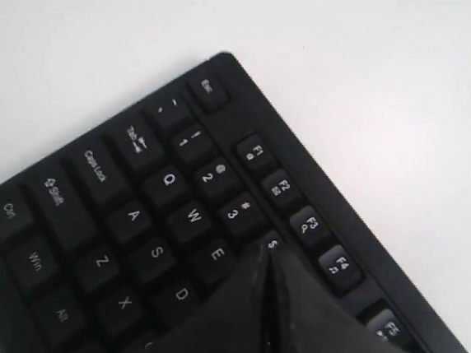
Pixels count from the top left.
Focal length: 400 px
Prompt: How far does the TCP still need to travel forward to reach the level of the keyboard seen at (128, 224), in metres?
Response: 0.044 metres

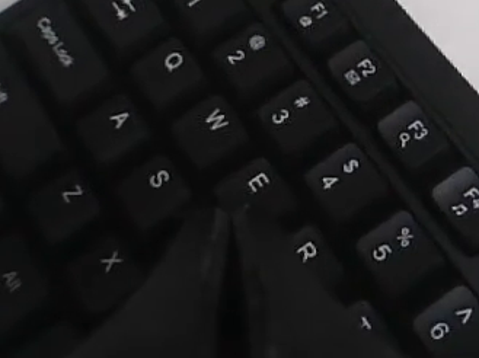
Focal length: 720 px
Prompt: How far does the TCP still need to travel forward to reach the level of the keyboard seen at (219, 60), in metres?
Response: 0.066 metres

